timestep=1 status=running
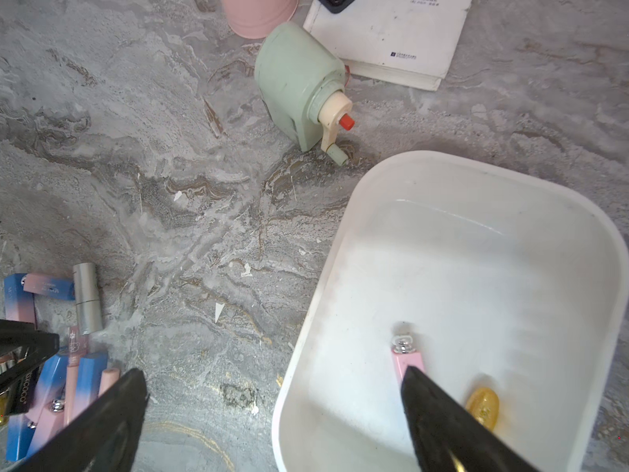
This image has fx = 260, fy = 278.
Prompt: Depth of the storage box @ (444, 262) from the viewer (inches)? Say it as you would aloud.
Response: ten inches

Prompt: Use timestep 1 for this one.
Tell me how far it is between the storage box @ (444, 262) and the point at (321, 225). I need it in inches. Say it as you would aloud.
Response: four inches

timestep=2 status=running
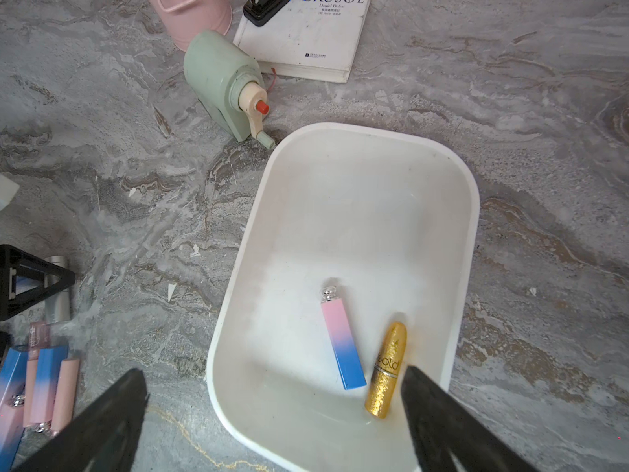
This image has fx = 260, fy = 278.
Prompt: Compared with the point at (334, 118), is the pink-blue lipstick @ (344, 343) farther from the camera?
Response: no

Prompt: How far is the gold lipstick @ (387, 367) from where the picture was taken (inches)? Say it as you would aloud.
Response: ten inches

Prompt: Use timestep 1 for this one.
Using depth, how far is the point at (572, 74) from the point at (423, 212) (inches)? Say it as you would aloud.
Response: seven inches

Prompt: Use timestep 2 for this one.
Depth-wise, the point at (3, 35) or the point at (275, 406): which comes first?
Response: the point at (275, 406)

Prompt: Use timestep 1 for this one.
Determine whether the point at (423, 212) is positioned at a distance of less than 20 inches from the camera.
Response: yes

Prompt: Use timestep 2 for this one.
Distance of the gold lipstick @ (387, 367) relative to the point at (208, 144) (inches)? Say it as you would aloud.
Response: twelve inches

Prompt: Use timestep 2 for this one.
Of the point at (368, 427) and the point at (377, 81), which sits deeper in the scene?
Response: the point at (377, 81)

